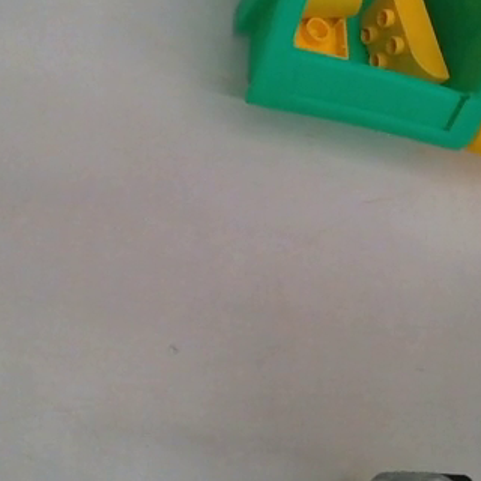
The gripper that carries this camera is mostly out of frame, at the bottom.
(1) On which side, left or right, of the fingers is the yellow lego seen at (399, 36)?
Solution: Right.
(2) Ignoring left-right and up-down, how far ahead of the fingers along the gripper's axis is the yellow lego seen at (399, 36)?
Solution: 0.248 m.
